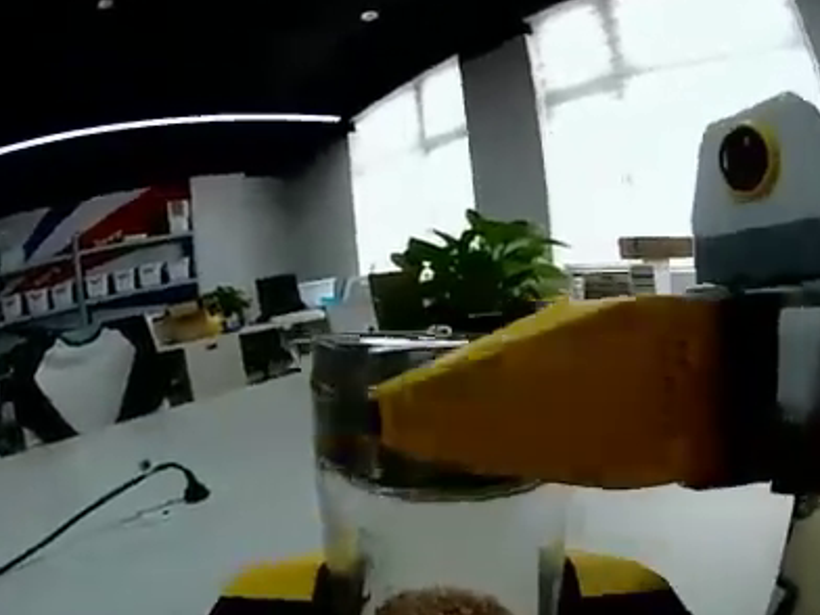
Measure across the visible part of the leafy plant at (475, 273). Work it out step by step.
True span ≈ 31.8 cm
Edges: (421, 299), (549, 238)
Span in pixels = √((549 − 421)² + (299 − 238)²) = 142 px
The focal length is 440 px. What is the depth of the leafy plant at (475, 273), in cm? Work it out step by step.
Distance = focal length × true span ÷ span in pixels = 440 × 31.8 ÷ 142 = 98.5 cm
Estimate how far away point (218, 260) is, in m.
4.53
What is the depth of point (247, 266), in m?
4.78
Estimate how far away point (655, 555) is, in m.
0.33
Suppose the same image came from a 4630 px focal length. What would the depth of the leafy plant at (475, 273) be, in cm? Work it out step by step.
Distance = focal length × true span ÷ span in pixels = 4630 × 31.8 ÷ 142 = 1036.9 cm
